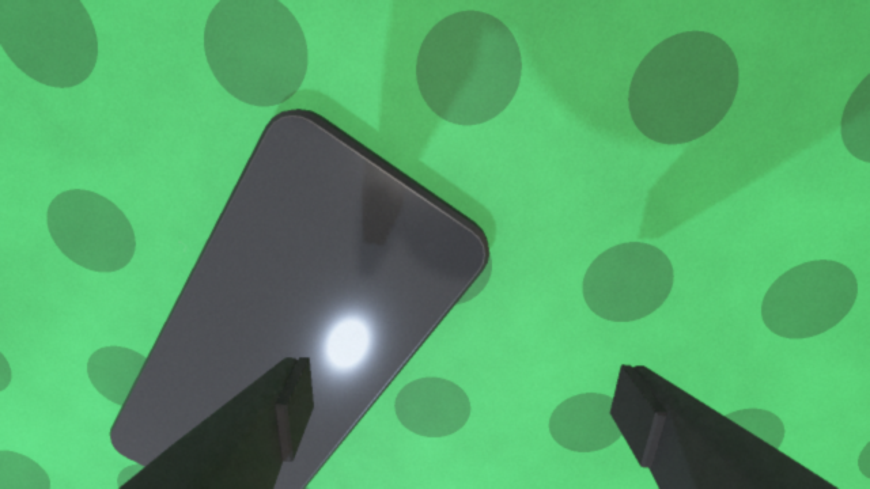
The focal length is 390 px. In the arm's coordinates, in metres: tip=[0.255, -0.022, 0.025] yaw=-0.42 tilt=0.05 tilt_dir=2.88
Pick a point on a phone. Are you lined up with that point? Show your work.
Phone: pixel (305, 288)
Going straight down, the gripper lands at: (460, 299)
Offset right in the image ≈ -0.051 m
Offset up in the image ≈ 0.006 m
Image right, in the arm's axes = (cos(yaw), sin(yaw)) = (cos(-0.42), sin(-0.42)) = (0.913, -0.408)
Image up, in the arm's axes = (-sin(yaw), cos(yaw)) = (0.408, 0.913)
Move = offset right × image right + offset up × image up = -0.051 × (0.913, -0.408) + 0.006 × (0.408, 0.913) = (-0.044, 0.026) m
New position = tip + move = (0.255, -0.022) + (-0.044, 0.026) = (0.211, 0.004) m
Length of the move = √((-0.044)² + 0.026²) = 0.051 m
Lined up (within 0.02 m)? 0.051 ≥ 0.02, so no
